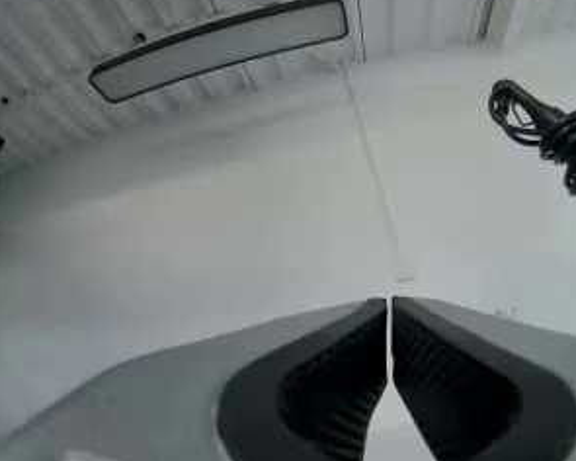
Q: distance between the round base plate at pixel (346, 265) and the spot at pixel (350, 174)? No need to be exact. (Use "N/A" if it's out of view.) N/A
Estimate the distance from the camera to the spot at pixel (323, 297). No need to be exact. about 4 ft
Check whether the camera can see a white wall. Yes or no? yes
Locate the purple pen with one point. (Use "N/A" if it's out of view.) N/A
